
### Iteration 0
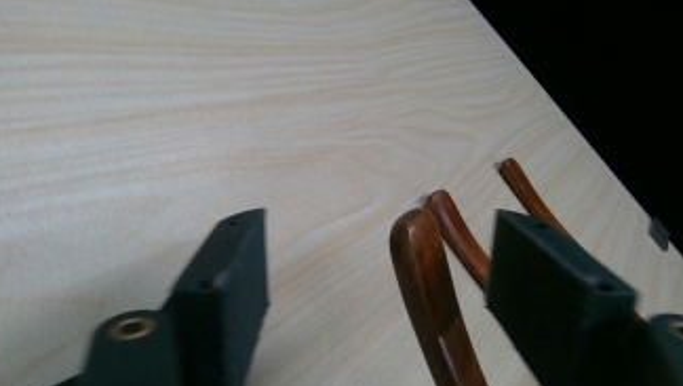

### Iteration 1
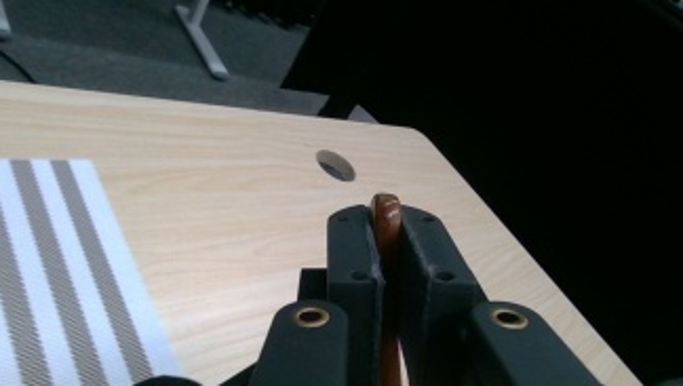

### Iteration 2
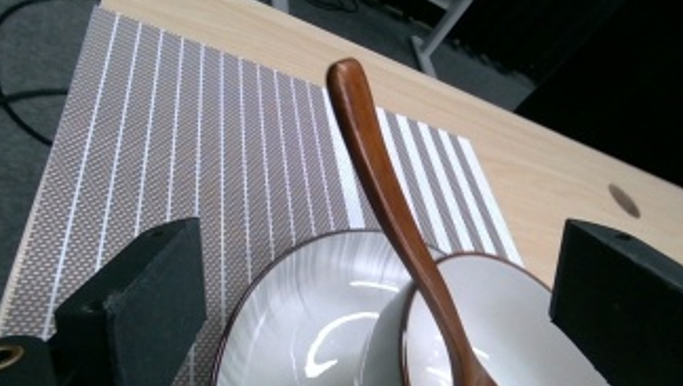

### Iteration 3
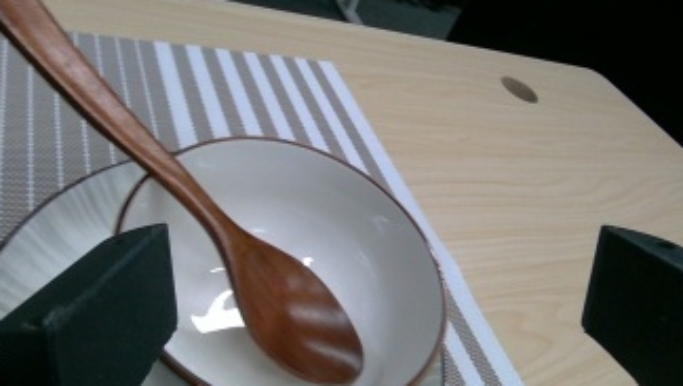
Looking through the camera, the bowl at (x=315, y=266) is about 203 mm away.
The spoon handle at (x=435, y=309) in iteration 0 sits 79 mm from the camera.
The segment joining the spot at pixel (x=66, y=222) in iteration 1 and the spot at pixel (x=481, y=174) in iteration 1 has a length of 1401 mm.
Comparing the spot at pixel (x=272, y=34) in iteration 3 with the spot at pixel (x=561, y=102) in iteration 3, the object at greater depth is the spot at pixel (x=561, y=102) in iteration 3.
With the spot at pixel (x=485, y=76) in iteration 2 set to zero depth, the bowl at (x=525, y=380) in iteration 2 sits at -2314 mm.
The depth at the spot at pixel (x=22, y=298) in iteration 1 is 235 mm.
